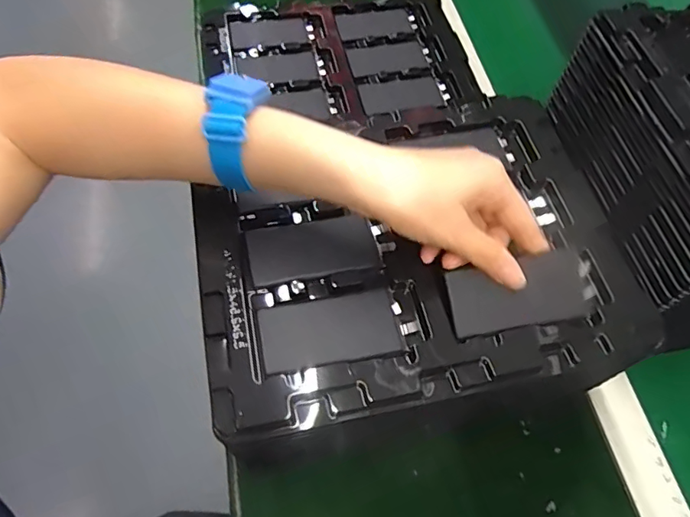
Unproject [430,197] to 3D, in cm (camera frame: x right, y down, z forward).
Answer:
(4.6, -3.3, 27.7)

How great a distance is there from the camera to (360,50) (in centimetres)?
57.1

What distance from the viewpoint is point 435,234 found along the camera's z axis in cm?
28.6

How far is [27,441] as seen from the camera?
55.5cm

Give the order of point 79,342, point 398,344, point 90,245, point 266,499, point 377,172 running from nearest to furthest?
point 377,172 < point 398,344 < point 266,499 < point 90,245 < point 79,342

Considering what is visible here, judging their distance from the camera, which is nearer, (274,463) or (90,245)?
(274,463)

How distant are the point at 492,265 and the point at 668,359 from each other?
10.23 inches

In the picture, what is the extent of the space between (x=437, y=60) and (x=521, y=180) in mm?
246

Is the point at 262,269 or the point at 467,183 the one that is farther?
the point at 262,269

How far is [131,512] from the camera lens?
585 mm

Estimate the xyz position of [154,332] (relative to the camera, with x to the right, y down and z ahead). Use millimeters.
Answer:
(-217, 84, 584)

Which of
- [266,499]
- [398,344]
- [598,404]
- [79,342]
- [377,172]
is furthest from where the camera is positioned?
[79,342]

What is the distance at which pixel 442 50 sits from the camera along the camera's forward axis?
22.36 inches

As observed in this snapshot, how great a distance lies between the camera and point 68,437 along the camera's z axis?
56.9 cm

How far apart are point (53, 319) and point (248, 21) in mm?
383

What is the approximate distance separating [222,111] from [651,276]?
31.2 cm

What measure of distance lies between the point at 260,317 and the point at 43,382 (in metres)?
0.375

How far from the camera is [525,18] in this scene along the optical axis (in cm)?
181.5

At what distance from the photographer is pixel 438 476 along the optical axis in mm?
392

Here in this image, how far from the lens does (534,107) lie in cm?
40.8

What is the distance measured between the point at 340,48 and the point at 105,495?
22.27 inches

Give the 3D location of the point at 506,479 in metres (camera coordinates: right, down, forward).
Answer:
(0.124, 0.171, 0.395)

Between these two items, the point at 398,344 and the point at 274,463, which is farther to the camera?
the point at 274,463
